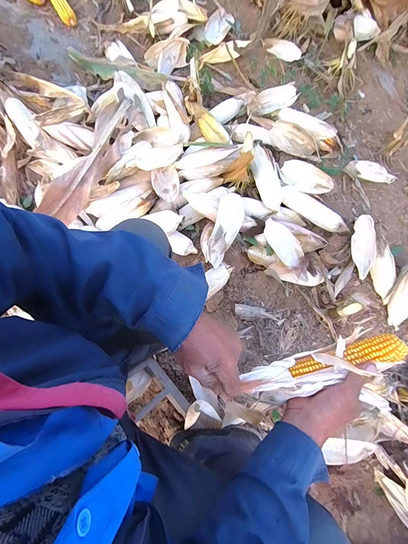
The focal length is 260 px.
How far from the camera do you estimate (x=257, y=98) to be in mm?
874

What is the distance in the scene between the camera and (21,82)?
0.891 metres

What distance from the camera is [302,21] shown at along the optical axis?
3.195 feet

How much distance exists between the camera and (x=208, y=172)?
0.851m

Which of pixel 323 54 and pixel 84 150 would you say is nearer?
pixel 84 150

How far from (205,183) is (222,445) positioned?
2.399 ft

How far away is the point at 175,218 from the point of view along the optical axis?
0.751 m

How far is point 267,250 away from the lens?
80.2cm

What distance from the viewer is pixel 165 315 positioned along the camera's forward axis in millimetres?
315

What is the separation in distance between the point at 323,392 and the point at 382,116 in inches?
45.15

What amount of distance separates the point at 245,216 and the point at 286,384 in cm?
55.3

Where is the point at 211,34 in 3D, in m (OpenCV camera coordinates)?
(0.030, -0.921, 1.011)

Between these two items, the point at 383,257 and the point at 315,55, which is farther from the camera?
the point at 315,55

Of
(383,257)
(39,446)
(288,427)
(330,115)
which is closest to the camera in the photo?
(39,446)

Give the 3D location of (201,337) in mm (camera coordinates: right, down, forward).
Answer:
(-3, 80, 319)

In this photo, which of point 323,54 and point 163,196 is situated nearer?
point 163,196

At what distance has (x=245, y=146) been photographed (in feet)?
2.458

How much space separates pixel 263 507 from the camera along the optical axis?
0.297m

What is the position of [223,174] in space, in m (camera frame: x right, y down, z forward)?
(0.064, -0.323, 0.868)

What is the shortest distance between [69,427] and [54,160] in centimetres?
90.4

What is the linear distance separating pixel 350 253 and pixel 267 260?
27.6 cm

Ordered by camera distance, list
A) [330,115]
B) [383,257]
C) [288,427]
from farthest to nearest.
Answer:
[330,115], [383,257], [288,427]

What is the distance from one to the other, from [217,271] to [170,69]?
2.824ft
